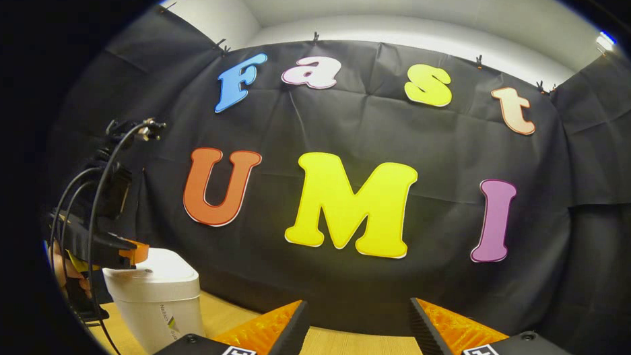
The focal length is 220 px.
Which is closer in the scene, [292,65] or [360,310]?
[360,310]

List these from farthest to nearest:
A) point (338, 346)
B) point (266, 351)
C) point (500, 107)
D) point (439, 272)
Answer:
point (500, 107), point (439, 272), point (338, 346), point (266, 351)

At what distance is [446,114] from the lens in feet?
2.339

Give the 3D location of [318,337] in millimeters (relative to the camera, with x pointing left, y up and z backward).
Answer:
(26, -571, -508)

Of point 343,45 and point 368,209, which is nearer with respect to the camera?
point 368,209

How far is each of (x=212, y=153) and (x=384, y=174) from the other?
62.1cm

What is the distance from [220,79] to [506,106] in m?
1.364

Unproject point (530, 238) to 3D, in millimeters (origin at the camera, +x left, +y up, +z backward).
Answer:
(-812, -234, -473)

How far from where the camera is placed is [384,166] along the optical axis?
66.1cm

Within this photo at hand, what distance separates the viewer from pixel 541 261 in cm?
42.6

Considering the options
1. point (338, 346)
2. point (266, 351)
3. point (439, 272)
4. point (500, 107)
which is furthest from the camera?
point (500, 107)

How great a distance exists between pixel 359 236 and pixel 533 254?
734mm

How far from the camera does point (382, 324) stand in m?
0.526

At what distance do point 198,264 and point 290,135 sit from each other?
2.027 feet

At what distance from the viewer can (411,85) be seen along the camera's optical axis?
78.7 cm

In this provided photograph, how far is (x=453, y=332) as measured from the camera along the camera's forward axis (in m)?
0.064

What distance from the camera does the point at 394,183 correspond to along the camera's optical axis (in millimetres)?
638

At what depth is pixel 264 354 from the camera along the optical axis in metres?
0.063

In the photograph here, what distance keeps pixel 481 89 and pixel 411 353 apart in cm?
129.9

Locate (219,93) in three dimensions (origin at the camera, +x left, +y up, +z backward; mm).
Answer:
(446, 431, -829)

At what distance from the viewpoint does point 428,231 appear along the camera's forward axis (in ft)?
1.897

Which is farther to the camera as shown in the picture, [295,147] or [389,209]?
[295,147]

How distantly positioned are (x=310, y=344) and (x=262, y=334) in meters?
0.600
